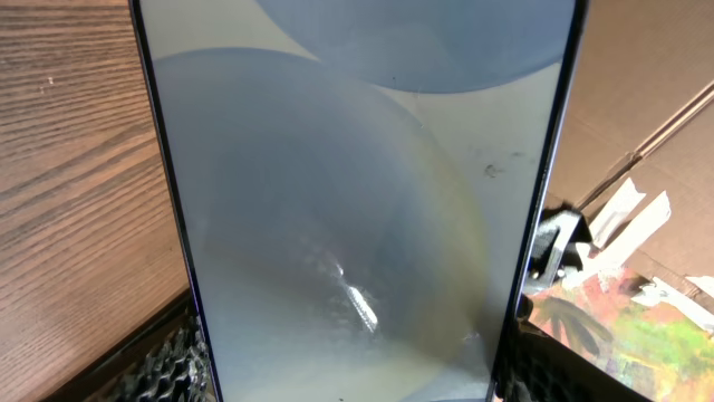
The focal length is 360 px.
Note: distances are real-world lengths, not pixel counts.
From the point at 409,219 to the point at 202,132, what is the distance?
0.045m

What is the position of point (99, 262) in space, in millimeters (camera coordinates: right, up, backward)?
(-148, -35, -206)

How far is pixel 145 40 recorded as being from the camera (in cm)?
6.3

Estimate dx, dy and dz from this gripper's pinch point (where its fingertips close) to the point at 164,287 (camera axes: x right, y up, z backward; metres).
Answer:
(-0.156, -0.036, -0.198)

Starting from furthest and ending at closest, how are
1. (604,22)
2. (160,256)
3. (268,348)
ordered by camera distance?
(604,22), (160,256), (268,348)

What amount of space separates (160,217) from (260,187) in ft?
0.623

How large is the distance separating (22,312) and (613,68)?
2.967ft

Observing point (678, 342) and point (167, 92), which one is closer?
point (167, 92)

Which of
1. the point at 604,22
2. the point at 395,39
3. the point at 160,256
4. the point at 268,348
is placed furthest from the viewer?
the point at 604,22

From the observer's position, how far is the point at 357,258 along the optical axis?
0.080 meters

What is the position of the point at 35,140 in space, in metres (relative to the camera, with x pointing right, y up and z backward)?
(-0.120, 0.023, -0.133)

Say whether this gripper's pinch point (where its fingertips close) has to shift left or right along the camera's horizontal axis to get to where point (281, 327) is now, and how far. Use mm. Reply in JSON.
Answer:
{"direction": "left", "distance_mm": 18}

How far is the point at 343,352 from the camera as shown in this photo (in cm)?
9.1

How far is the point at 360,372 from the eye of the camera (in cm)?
9.4

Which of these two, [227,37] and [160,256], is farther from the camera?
[160,256]

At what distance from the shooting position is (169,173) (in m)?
0.073

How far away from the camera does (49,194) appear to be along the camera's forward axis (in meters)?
0.152

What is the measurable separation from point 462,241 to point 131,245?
0.217 m

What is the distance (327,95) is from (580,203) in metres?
0.948

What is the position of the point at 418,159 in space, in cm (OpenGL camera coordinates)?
(1.2, 0.8, -7.1)

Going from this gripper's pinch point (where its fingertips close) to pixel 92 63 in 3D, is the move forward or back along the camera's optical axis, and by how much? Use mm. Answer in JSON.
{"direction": "forward", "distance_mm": 38}

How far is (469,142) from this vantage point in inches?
2.71

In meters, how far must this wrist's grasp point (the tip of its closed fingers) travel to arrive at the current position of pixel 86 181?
0.148

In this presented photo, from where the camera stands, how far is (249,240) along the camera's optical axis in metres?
0.079

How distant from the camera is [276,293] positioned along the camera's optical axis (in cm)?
8.4

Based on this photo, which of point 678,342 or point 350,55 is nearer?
point 350,55

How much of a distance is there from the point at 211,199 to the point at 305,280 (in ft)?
0.089
